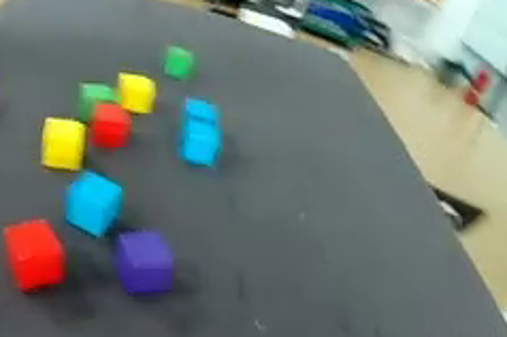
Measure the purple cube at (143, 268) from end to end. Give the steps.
Physical size ≈ 4.4 cm
Edge pixels: (143, 231), (143, 295)
Size in the image = 295 - 231 = 64 px
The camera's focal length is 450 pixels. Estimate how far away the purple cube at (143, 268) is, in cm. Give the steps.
Distance from the camera = focal length × physical size / size in the image = 450 × 4.4 / 64 = 30.9 cm
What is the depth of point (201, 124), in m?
0.444
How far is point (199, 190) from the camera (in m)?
0.407
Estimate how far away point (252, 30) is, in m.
0.856
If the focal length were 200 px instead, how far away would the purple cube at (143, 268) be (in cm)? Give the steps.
Distance from the camera = focal length × physical size / size in the image = 200 × 4.4 / 64 = 13.8 cm
